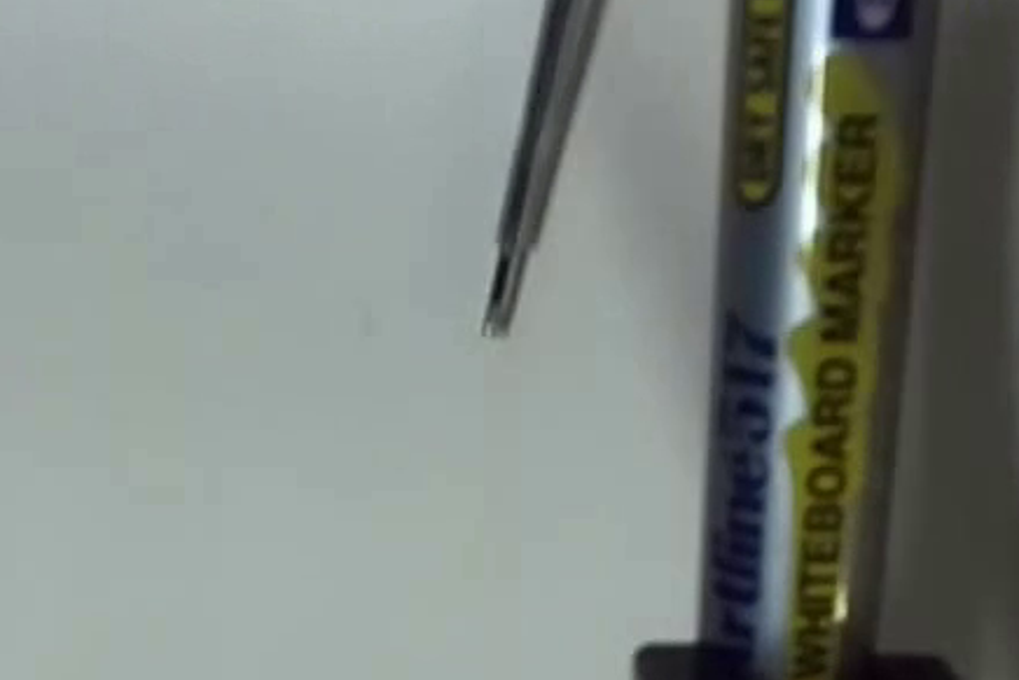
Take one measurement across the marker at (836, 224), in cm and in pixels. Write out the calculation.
Actual size ≈ 1.7 cm
Opposite edges: (720, 214), (915, 232)
Apparent size = sqrt((915 - 720)^2 + (232 - 214)^2) = 196 px
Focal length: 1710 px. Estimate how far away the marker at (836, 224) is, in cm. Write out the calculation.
Depth = focal length * actual size / apparent size = 1710 * 1.7 / 196 = 14.8 cm
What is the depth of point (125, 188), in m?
0.26
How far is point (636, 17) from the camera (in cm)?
23.5
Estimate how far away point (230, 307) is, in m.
0.27
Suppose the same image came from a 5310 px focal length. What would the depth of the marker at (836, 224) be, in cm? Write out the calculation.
Depth = focal length * actual size / apparent size = 5310 * 1.7 / 196 = 46.1 cm
